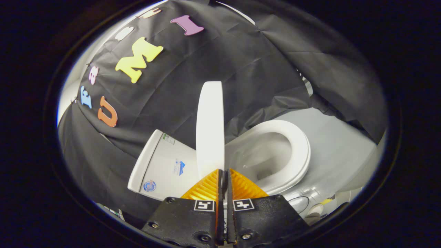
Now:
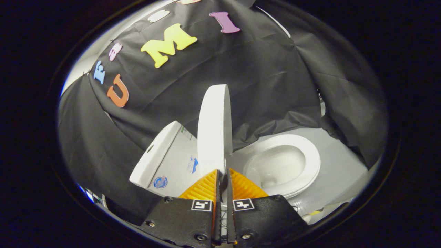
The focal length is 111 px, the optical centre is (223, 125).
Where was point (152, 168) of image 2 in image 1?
[140, 175]
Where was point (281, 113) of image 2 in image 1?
[267, 100]
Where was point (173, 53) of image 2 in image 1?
[144, 66]
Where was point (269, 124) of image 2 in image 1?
[258, 114]
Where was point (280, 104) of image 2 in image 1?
[263, 91]
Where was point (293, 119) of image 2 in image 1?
[281, 104]
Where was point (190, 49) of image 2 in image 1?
[159, 59]
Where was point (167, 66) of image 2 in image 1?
[143, 79]
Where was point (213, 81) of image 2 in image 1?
[189, 84]
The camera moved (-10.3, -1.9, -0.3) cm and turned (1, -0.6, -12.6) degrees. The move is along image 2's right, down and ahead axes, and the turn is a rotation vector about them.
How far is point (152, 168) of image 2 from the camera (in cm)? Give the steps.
Match in image 1: (140, 175)
Lens distortion: too large to triangulate
Depth by eye ≈ 26.5 cm
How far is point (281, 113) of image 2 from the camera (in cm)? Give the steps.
Match in image 1: (267, 100)
Lens distortion: too large to triangulate
Depth by eye ≈ 105.4 cm
